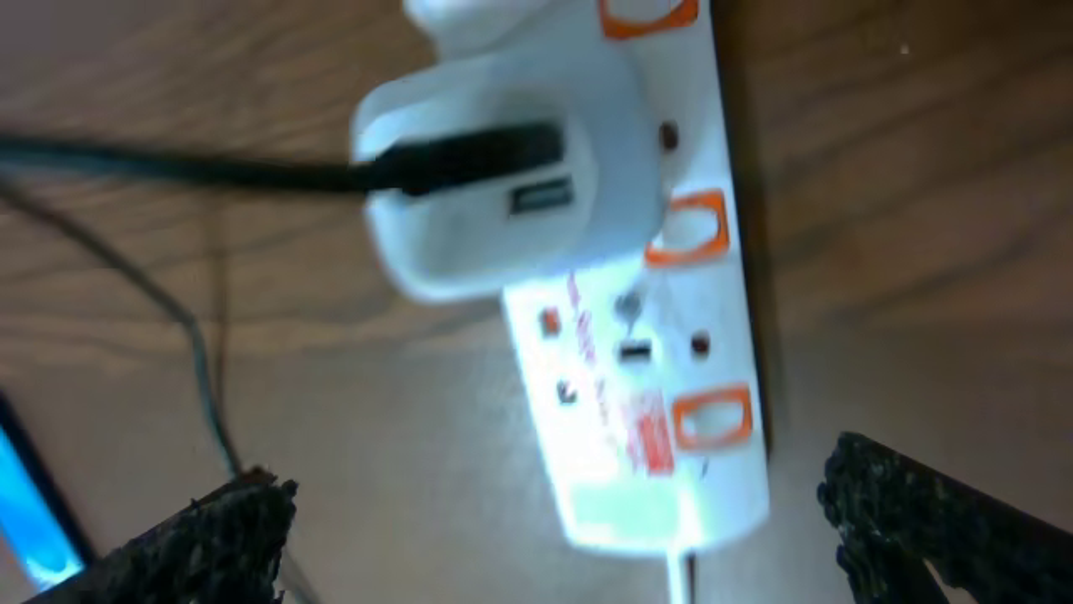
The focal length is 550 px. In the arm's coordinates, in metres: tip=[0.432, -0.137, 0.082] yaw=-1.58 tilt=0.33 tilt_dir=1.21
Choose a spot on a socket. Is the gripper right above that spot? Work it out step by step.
Socket: at (646, 351)
Going straight down, the gripper lands at: (601, 358)
Offset right in the picture ≈ 0.013 m
Offset up in the picture ≈ 0.003 m
Picture right, in the arm's axes = (cos(yaw), sin(yaw)) = (cos(-1.58), sin(-1.58)) = (-0.009, -1.000)
Picture up, in the arm's axes = (-sin(yaw), cos(yaw)) = (1.000, -0.009)
Move = offset right * picture right + offset up * picture up = 0.013 * (-0.009, -1.000) + 0.003 * (1.000, -0.009) = (0.003, -0.013) m
Target = tip + move = (0.432, -0.137) + (0.003, -0.013) = (0.435, -0.150) m
Length of the move = sqrt(0.003^2 + (-0.013)^2) = 0.013 m
Lined up (within 0.02 m)? 0.013 < 0.02, so yes
